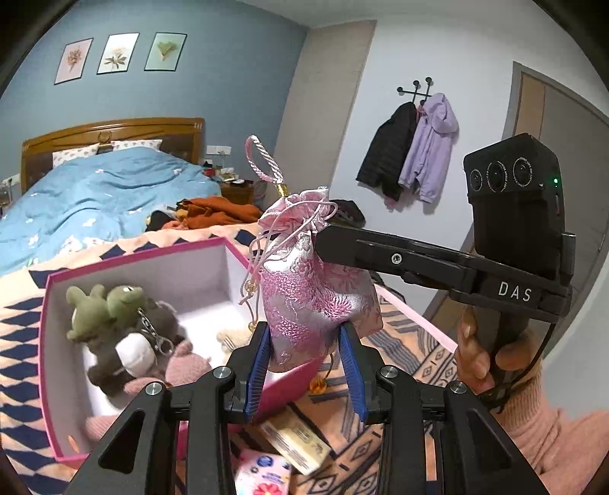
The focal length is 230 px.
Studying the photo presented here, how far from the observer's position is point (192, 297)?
0.362 m

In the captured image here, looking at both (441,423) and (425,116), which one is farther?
(425,116)

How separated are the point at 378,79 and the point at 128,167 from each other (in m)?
1.890

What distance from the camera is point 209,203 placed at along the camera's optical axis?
2.389 feet

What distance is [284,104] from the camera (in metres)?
2.016

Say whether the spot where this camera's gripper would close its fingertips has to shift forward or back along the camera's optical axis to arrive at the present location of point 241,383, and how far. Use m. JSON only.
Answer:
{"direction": "back", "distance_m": 0.057}

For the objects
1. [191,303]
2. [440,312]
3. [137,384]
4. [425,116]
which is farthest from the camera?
[440,312]

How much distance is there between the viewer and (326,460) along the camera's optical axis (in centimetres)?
20.8

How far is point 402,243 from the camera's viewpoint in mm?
96

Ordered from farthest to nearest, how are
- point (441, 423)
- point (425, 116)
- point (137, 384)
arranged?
point (425, 116), point (137, 384), point (441, 423)

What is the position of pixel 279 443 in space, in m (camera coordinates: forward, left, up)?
(0.187, 0.027, -0.175)

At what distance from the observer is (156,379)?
195 millimetres

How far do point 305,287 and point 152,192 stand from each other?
130.1 centimetres

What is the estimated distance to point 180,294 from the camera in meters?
0.348

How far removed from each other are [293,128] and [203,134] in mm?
868

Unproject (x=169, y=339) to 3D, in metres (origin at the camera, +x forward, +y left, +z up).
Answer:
(0.258, 0.178, -0.092)

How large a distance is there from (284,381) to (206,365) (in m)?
0.090

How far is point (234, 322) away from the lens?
0.348 metres

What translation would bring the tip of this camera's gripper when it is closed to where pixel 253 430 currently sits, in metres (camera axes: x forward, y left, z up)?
(0.090, 0.061, -0.153)

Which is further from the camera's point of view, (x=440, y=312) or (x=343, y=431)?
(x=440, y=312)

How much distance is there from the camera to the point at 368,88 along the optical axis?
136.5 centimetres

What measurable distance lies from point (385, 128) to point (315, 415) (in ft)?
5.439

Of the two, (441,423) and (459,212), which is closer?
(441,423)

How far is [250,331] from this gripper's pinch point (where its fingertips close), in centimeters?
18.3

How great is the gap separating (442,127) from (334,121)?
951mm

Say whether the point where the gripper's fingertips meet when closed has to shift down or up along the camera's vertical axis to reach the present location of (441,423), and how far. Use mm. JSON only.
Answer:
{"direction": "down", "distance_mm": 18}

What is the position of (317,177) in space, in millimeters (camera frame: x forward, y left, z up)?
(1944, -97, 797)
